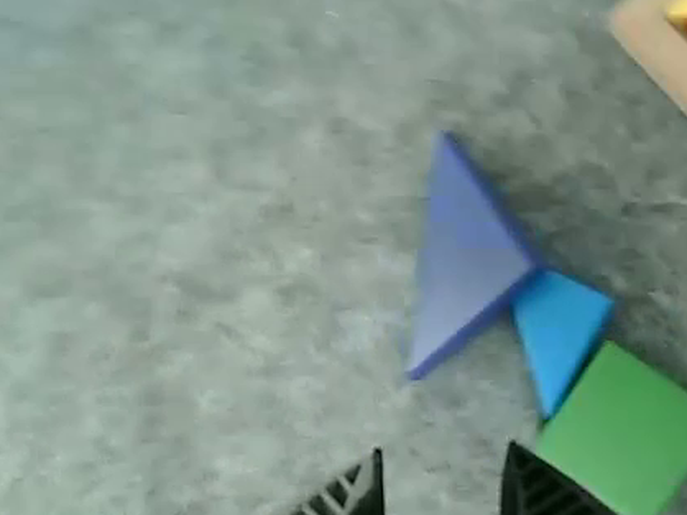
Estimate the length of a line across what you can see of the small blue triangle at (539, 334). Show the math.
Physical size ≈ 2.3 cm
Edges: (512, 316), (584, 363)
Apparent size = √((584 − 512)² + (363 − 316)²) = 86 px
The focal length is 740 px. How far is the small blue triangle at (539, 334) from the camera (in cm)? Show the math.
Distance = focal length × physical size ÷ apparent size = 740 × 2.3 ÷ 86 = 19.8 cm
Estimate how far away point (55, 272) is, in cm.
24.0
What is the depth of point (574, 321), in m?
0.19
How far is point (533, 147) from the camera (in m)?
0.21
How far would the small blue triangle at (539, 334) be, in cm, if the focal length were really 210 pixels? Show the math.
Distance = focal length × physical size ÷ apparent size = 210 × 2.3 ÷ 86 = 5.6 cm
